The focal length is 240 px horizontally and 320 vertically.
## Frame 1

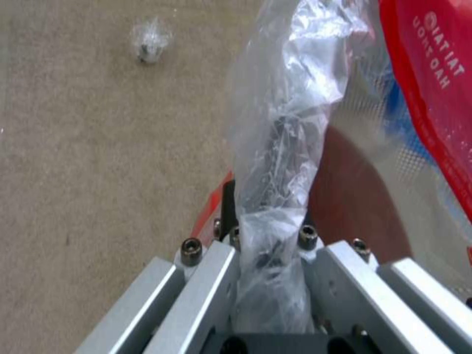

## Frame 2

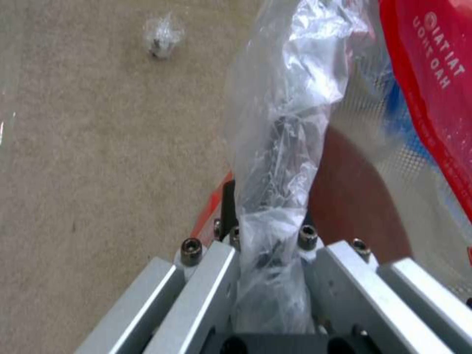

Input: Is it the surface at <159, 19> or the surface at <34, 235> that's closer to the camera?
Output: Closer: the surface at <34, 235>
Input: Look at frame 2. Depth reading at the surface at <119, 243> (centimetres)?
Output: Estimated at 41.2 centimeters.
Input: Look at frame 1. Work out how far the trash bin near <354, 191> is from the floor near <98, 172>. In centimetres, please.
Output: Estimated: 43.3 centimeters.
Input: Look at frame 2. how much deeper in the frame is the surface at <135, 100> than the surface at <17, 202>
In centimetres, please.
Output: Roughly 13.6 centimeters farther from the camera.
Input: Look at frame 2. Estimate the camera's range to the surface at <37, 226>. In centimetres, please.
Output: It's 37.9 centimeters away.
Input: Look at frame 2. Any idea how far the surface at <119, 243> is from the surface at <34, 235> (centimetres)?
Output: ~12.3 centimeters
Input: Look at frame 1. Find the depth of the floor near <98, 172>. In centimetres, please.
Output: The floor near <98, 172> sits about 44.9 centimeters away.
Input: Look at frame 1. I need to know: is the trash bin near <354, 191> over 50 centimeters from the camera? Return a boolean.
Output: False
